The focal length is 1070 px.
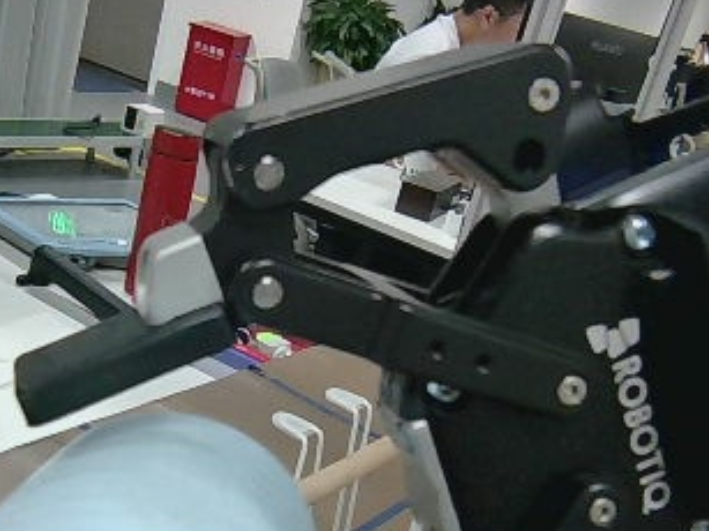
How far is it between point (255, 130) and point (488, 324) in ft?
0.176

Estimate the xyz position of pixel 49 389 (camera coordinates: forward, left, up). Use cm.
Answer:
(16.6, 4.8, -1.9)

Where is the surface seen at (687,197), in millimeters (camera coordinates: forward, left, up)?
(195, -58, 12)

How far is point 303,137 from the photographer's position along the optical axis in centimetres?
17.1

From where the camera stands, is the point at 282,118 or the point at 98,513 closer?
the point at 98,513

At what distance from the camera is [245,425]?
957 millimetres

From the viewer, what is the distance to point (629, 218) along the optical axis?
7.65 inches

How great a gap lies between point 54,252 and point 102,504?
126.2 centimetres

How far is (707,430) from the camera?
0.198 m

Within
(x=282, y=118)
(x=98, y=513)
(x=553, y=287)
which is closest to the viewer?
(x=98, y=513)

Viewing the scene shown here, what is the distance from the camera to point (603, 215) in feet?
0.641

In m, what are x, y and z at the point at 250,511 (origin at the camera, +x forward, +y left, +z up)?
(0.166, 0.016, -0.039)

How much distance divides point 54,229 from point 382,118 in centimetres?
135.0

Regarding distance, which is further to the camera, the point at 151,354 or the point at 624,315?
the point at 624,315

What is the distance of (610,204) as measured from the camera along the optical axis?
0.198 metres

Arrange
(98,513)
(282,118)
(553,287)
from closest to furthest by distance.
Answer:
1. (98,513)
2. (282,118)
3. (553,287)

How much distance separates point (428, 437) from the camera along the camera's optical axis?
0.618ft

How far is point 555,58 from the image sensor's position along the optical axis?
184 millimetres

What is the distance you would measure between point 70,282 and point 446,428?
118.5 cm

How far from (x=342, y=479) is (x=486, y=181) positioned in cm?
36.1

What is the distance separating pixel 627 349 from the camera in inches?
7.73

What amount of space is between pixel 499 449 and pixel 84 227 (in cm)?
137.7

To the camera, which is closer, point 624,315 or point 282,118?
point 282,118
